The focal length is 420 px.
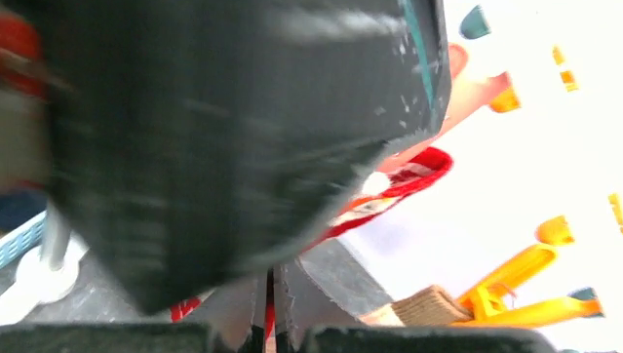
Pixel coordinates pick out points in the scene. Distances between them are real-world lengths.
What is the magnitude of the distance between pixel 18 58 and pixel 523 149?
1.801ft

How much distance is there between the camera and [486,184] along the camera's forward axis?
1.819ft

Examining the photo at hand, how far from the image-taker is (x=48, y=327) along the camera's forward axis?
0.105 ft

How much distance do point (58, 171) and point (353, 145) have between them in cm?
4.0

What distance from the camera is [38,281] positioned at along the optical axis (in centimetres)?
39.5

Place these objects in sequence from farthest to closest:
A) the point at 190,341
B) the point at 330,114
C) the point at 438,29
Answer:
the point at 438,29, the point at 330,114, the point at 190,341

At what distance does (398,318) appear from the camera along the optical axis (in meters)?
0.205

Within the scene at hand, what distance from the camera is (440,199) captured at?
59.6 centimetres

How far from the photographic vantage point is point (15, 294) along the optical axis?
1.264ft

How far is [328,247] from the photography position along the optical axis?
2.176ft

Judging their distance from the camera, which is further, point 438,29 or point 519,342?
point 438,29

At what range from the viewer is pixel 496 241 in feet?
1.896

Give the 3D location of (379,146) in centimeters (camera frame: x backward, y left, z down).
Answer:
(-6.9, -1.1, -0.5)

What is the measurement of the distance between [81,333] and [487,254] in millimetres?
624

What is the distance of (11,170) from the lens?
0.048 meters

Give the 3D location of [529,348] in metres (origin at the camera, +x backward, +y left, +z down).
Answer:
(-0.034, -0.017, 0.014)

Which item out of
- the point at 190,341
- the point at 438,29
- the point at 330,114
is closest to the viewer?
the point at 190,341

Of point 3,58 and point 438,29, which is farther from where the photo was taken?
point 438,29

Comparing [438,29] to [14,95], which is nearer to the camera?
[14,95]

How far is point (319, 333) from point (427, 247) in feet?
2.083

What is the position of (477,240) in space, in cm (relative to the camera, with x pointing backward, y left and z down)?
(-59.3, -22.6, 8.8)

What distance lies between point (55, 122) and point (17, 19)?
11 mm
